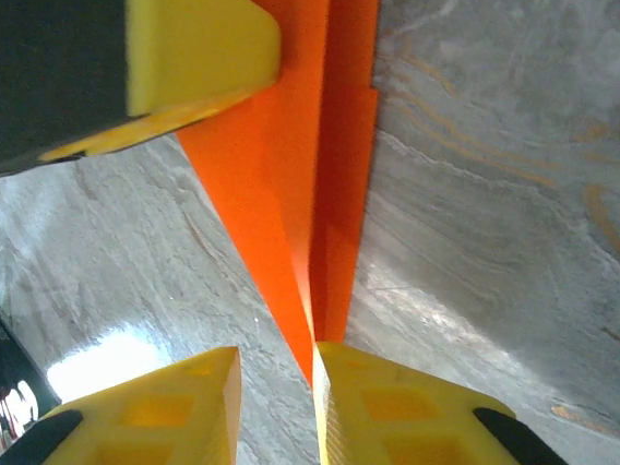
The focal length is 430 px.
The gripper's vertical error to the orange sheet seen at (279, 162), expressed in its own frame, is 1.0 in up.
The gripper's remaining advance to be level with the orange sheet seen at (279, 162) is 2.2 in.
